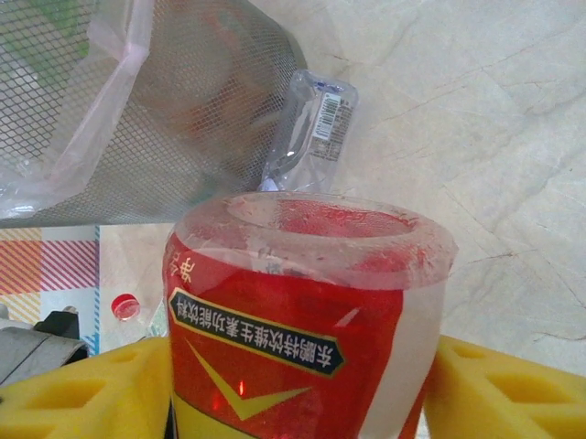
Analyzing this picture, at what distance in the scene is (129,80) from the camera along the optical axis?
0.599ft

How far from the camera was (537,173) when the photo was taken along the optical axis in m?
0.202

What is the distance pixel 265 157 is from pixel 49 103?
0.159 metres

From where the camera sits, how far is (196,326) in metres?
0.073

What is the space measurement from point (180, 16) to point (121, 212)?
5.61 inches

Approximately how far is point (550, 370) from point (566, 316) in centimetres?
15.7

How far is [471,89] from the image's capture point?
0.228m

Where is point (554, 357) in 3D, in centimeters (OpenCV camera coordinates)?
(14.5, 7.4, 19.4)

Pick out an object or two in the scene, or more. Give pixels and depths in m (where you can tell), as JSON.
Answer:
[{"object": "red-and-yellow bottle", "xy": [293, 311], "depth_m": 0.066}, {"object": "crushed clear bottle", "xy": [316, 123]}]

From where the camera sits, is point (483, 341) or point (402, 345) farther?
point (483, 341)

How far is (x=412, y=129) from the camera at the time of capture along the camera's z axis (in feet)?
0.830

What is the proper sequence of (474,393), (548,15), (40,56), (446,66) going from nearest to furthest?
(474,393) < (40,56) < (548,15) < (446,66)

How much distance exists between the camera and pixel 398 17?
0.264m

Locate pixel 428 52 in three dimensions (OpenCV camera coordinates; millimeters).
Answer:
(97, -117, 248)

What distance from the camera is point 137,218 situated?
0.288 metres

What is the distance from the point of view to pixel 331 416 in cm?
6.9

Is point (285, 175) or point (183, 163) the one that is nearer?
point (183, 163)

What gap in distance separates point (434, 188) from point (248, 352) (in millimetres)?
207
